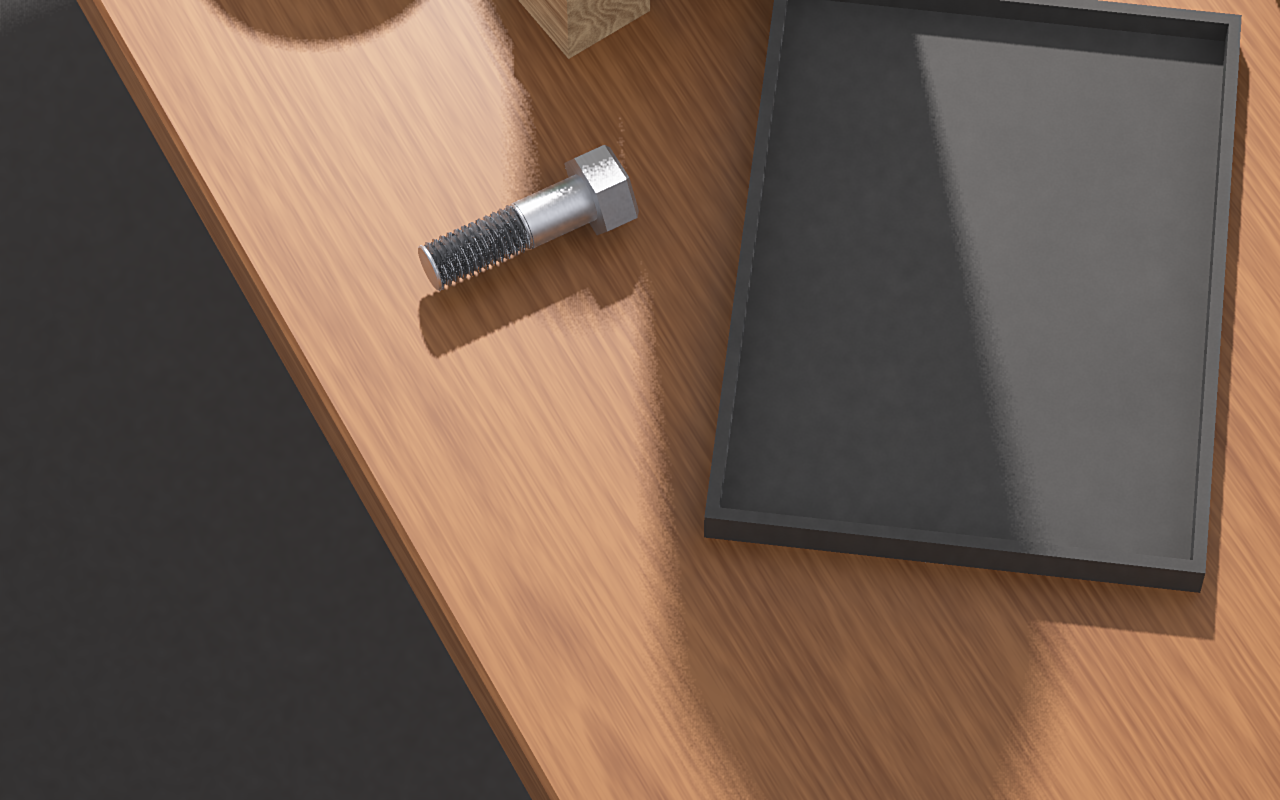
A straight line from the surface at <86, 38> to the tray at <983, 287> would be 1.1 m long.
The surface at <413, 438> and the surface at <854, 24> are 0.2 m apart.
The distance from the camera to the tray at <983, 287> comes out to 1.3 m.
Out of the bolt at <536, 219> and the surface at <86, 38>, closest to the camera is the bolt at <536, 219>.
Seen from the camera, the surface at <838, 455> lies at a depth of 1.2 m.
